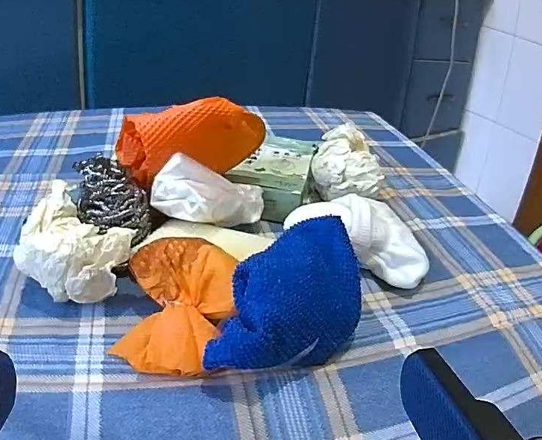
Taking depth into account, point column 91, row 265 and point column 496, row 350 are two hundred nine millimetres apart.
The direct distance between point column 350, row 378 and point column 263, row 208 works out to one hundred twenty-five millimetres.
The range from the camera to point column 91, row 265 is one hundred ninety-eight millimetres.
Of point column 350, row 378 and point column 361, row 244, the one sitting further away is point column 361, row 244.
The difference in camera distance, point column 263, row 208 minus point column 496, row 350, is sixty-nine millimetres.
